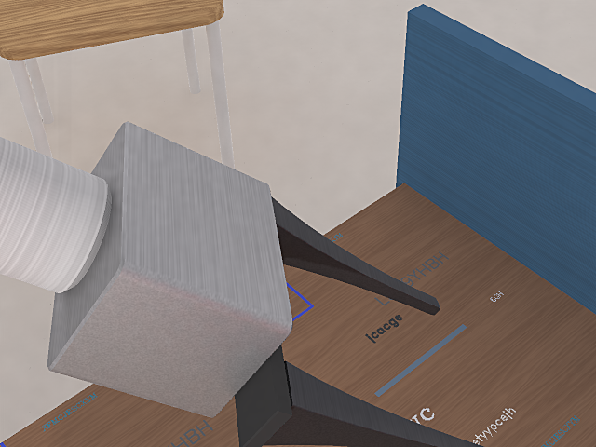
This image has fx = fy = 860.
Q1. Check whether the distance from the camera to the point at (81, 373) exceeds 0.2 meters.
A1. yes

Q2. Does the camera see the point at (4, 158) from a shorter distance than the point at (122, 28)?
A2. yes

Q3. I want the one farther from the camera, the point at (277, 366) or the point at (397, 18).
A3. I think the point at (397, 18).

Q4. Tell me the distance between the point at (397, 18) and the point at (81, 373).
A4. Roughly 2.316 meters.

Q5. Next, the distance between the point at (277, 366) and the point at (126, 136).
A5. Straight line: 0.097 meters.

